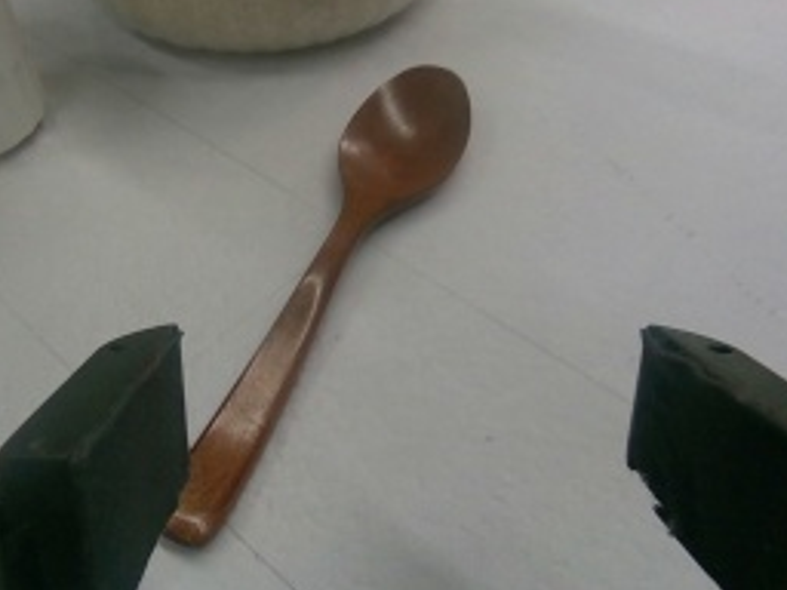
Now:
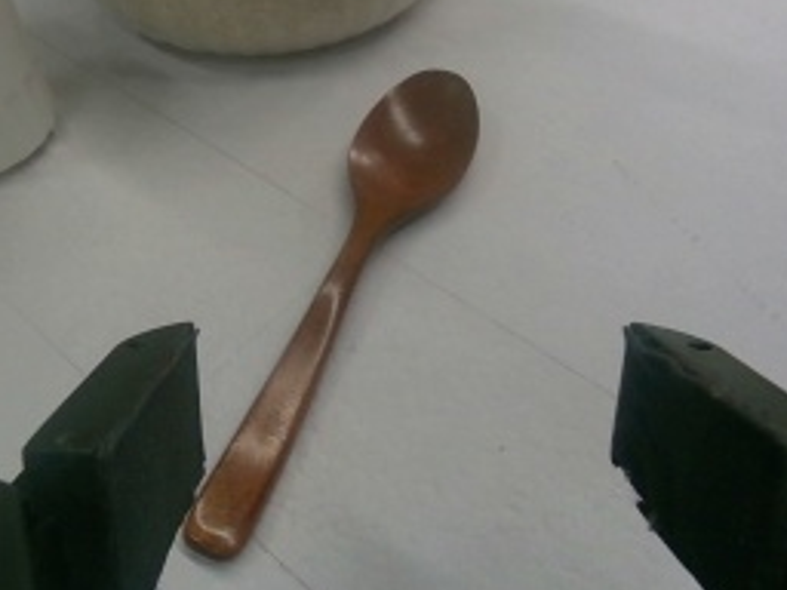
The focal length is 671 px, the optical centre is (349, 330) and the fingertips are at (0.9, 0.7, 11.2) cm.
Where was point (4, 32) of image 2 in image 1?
out of view
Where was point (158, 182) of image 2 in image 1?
[146, 173]
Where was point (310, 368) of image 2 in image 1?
[291, 355]
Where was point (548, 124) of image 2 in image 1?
[541, 121]
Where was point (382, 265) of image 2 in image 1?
[369, 255]
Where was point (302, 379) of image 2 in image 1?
[283, 365]
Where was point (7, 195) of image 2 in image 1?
out of view
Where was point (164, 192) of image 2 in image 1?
[151, 182]
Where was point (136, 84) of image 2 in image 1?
[129, 80]
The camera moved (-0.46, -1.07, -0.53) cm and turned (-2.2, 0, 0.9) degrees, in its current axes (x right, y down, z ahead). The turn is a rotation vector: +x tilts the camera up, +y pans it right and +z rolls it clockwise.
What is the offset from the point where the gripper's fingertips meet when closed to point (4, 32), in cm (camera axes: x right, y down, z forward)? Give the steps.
Same point in image 1: out of view, so can't triangulate
Depth: about 21.7 cm
Right of the camera: about -11.3 cm
Down from the camera: about -9.8 cm
Offset = (right, down, depth) - fingertips = (-11.3, -9.8, 21.7) - (0.9, 0.7, 11.2) = (-12.2, -10.5, 10.5) cm
Would the fingertips close on that exact spot? no
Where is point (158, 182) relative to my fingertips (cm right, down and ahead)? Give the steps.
Same point in image 1: (146, 173)
Lens distortion: small
Corrected for the turn = (146, 173) rotated by (2.2, 0, -0.9) degrees = (141, 149)
Parallax in y = 149 - 182 = -33 px
Pixels from centre = 149 - 330 = -181 px
Depth = (focal length * move down - pixels from centre * move ahead) / parallax = (671 * (-1.07) - (-181) * (-0.53)) / (-33) = (-717.97 - 95.93) / (-33) = -813.9 / (-33) = 24.7 cm
Right of the camera = (x - centre x) * depth / focal length = (158 - 349) * 24.7 / 671 = -7.0 cm
Down from the camera = (y - centre y) * depth / focal length = (182 - 330) * 24.7 / 671 = -5.4 cm
Offset = (right, down, depth) - fingertips = (-7.0, -5.4, 24.7) - (0.9, 0.7, 11.2) = (-7.9, -6.1, 13.5) cm
Would the fingertips close on that exact spot? no
